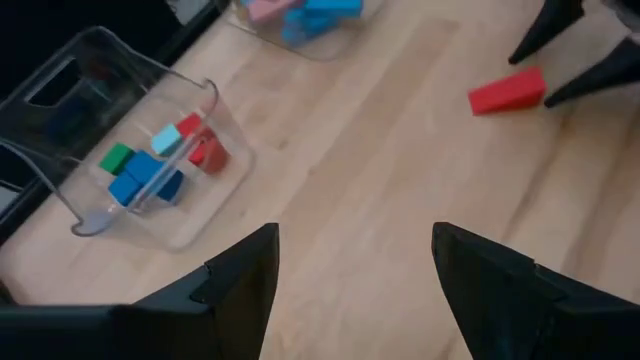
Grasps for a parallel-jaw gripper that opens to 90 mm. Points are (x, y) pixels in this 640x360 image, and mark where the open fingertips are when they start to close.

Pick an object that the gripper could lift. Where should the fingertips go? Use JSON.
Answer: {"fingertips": [[165, 151], [177, 192]]}

